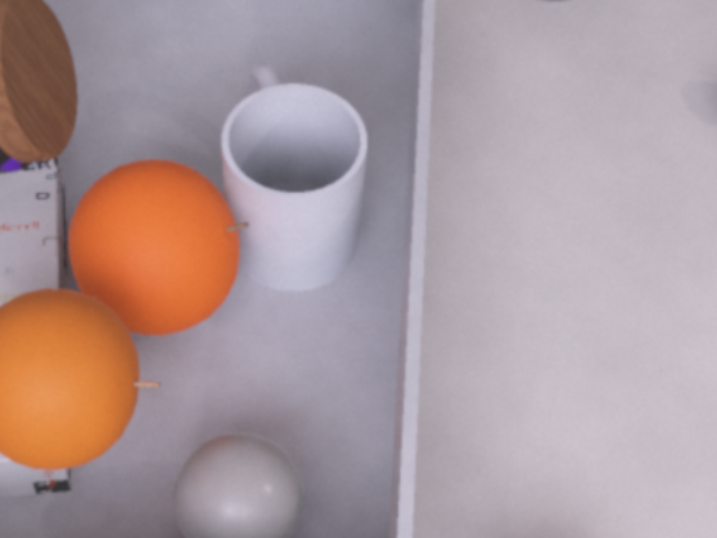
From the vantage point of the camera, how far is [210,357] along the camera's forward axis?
0.696 m

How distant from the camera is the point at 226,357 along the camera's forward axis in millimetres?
697

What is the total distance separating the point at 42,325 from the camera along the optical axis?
22.53 inches

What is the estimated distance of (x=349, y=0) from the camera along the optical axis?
2.724 feet

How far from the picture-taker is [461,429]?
68.5cm

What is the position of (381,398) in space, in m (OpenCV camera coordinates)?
(0.011, 0.061, 0.689)

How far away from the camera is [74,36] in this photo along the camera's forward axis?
806 millimetres

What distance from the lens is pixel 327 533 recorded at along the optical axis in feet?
2.132

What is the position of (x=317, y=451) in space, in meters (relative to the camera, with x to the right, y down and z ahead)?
(-0.019, 0.085, 0.672)

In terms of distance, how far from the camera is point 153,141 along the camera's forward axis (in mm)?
767

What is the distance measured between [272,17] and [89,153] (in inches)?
5.40

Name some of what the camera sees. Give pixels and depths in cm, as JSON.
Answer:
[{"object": "mug", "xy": [294, 158], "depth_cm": 73.5}]
